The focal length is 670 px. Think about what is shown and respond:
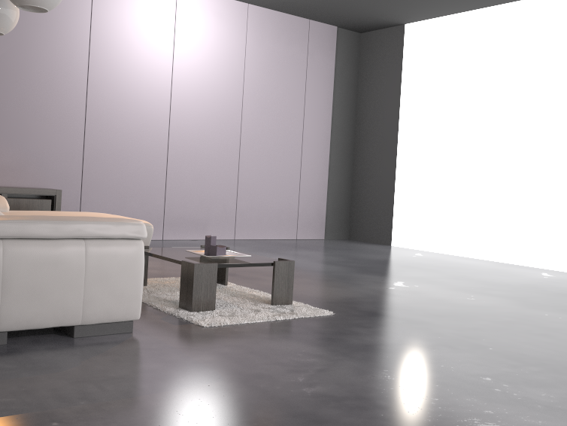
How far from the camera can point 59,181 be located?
7.15 metres

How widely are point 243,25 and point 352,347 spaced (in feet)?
19.9

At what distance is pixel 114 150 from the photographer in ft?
24.5

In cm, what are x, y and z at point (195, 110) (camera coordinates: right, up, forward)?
(-106, 124, 805)

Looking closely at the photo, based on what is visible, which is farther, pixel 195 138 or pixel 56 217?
pixel 195 138

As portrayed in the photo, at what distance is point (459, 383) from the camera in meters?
2.65

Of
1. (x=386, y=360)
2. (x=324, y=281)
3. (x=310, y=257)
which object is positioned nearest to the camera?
(x=386, y=360)

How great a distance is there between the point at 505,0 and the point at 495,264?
301 cm

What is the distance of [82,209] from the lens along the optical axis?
288 inches

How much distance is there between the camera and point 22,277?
9.37 feet

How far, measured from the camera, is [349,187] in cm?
965

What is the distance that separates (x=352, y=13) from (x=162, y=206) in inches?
136

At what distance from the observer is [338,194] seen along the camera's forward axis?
9526mm

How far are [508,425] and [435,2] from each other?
650 cm

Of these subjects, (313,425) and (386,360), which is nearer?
(313,425)

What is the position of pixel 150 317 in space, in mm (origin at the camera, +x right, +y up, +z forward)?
(-705, -553, 3583)

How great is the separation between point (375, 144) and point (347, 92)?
0.88 meters

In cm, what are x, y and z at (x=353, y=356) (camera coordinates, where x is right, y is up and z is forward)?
(31, -64, 299)

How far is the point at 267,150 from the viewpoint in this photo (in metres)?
8.71

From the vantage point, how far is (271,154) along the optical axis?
8.76 metres

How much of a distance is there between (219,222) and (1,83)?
2.97 m

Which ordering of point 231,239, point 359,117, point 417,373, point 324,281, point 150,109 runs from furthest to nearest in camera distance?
point 359,117
point 231,239
point 150,109
point 324,281
point 417,373
